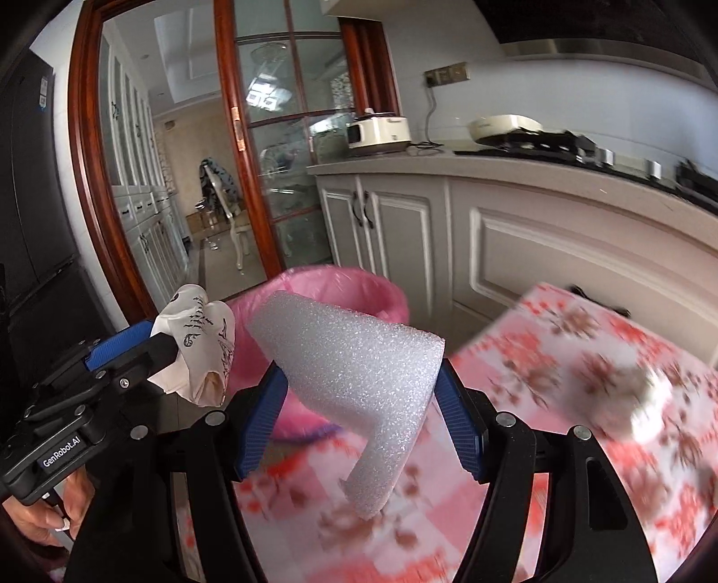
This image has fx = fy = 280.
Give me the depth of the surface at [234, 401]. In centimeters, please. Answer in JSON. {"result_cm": 8.3}
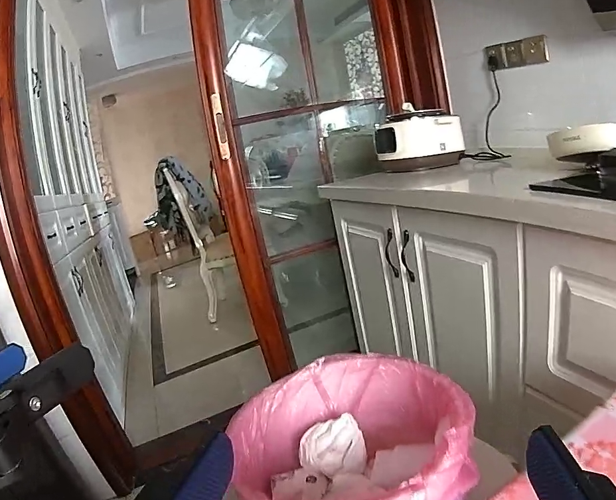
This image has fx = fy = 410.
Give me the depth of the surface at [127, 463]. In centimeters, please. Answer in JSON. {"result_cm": 128.0}
